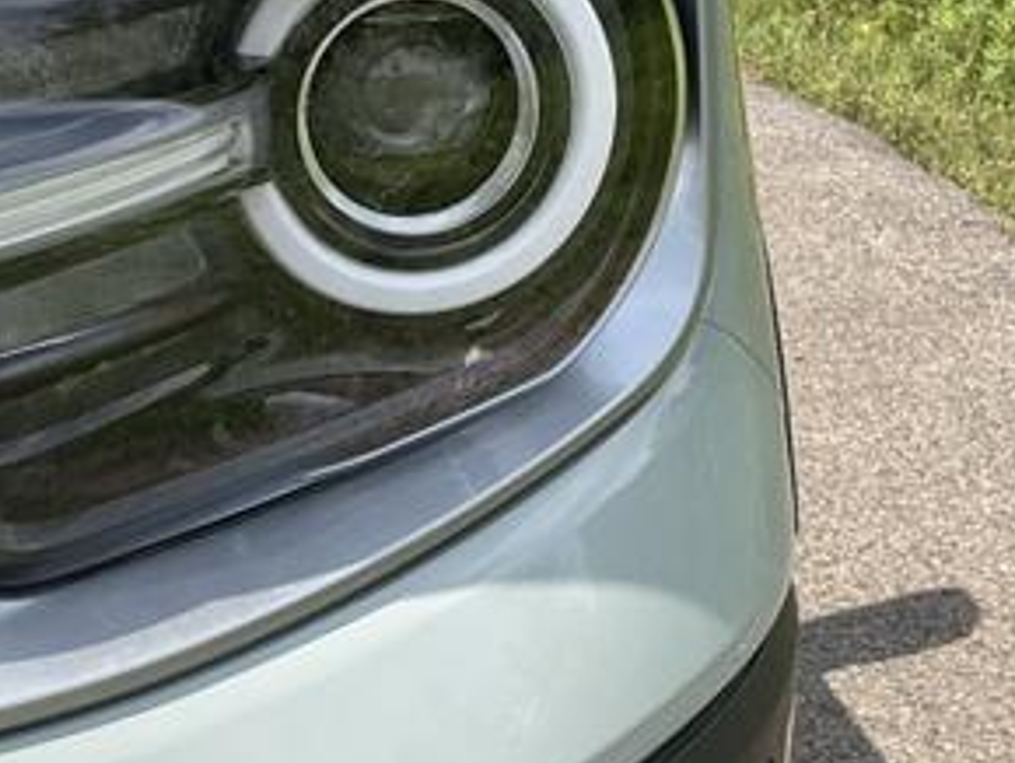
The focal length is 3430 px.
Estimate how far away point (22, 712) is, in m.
1.25
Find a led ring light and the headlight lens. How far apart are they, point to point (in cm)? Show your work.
Led ring light: pixel (516, 239), depth: about 135.7 cm
Headlight lens: pixel (176, 211), depth: about 128.6 cm
Difference in the image plane: about 12.9 cm
Depth difference = 135.7 - 128.6 = 7.1 cm
Distance = sqrt(difference in the image plane^2 + depth difference^2) = sqrt(12.9^2 + 7.1^2) = 14.7 cm
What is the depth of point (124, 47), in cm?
127.1
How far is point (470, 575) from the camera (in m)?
1.32
